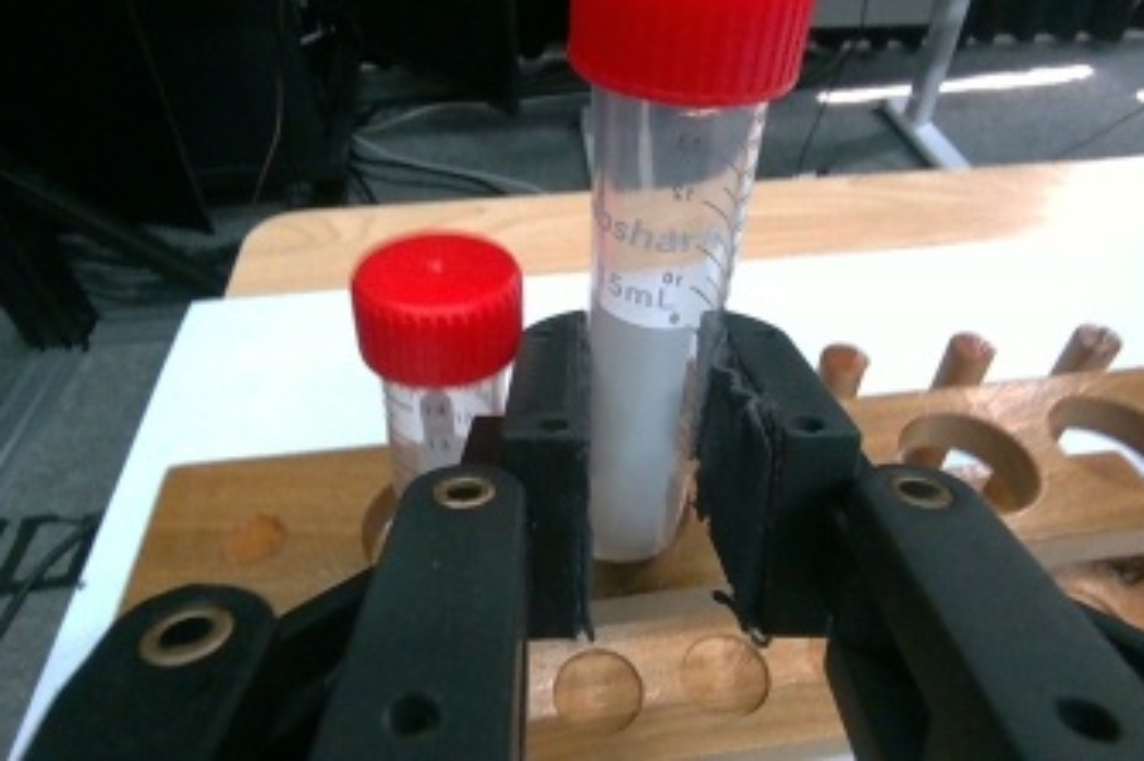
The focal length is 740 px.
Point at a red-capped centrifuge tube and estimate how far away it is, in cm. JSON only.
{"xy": [667, 267], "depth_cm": 7.6}
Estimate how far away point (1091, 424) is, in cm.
14.0
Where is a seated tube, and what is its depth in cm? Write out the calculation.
Position in the image: (438, 353)
Edges: (421, 234), (470, 430)
Size in pixels = √((470 − 421)² + (430 − 234)²) = 202 px
Real size ≈ 2.3 cm
Distance = focal length × real size ÷ size in pixels = 740 × 2.3 ÷ 202 = 8.4 cm
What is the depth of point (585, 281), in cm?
30.6
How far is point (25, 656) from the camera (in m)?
0.832
